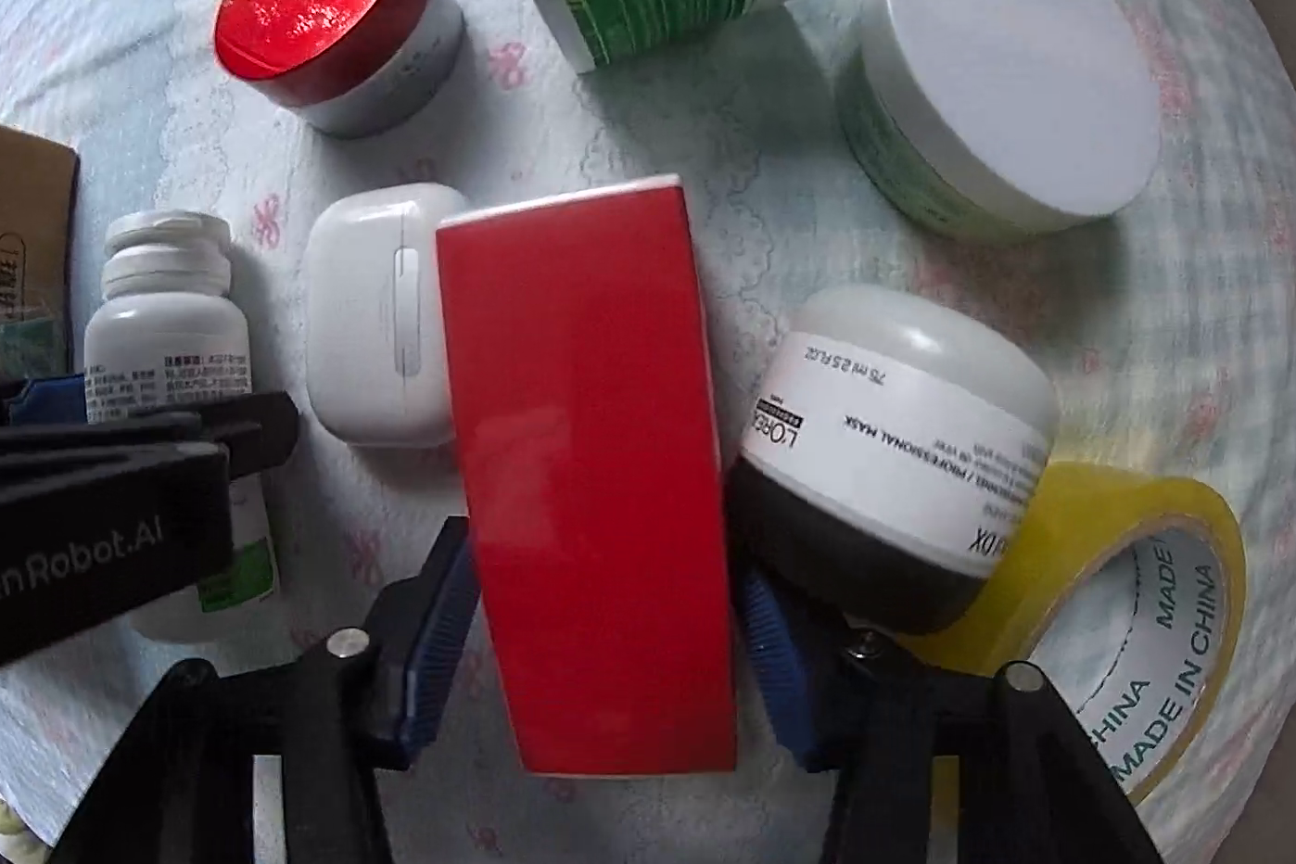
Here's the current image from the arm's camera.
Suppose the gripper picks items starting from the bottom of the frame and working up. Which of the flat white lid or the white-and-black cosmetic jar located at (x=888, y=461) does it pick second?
The flat white lid
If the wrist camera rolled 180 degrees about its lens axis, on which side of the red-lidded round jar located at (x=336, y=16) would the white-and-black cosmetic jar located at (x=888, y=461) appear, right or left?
Left
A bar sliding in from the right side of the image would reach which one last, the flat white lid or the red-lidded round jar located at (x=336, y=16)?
The red-lidded round jar
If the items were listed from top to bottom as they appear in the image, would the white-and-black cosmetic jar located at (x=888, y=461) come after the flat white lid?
Yes
